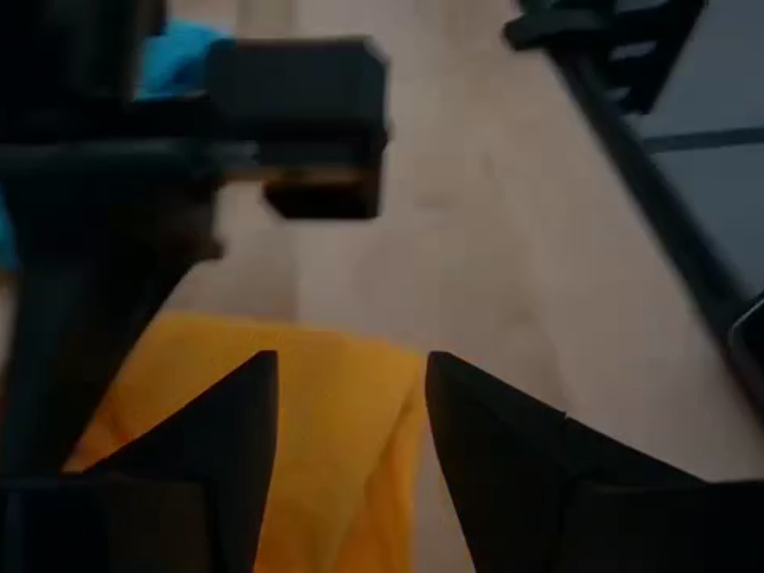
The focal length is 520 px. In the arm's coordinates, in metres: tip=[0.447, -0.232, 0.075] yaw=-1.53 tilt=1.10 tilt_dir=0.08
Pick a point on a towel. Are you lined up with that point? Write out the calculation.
Towel: pixel (338, 519)
Going straight down, the gripper lands at: (366, 498)
Error right in the image: about -0.009 m
Error up in the image: about -0.007 m
Image right, in the arm's axes = (cos(yaw), sin(yaw)) = (cos(-1.53), sin(-1.53)) = (0.041, -0.999)
Image up, in the arm's axes = (-sin(yaw), cos(yaw)) = (0.999, 0.041)
Move = error right * image right + error up * image up = -0.009 * (0.041, -0.999) + (-0.007) * (0.999, 0.041) = (-0.007, 0.009) m
Target = tip + move = (0.447, -0.232) + (-0.007, 0.009) = (0.440, -0.223) m
Distance to move = sqrt((-0.007)^2 + 0.009^2) = 0.011 m
Lined up (within 0.02 m)? 0.011 < 0.02, so yes
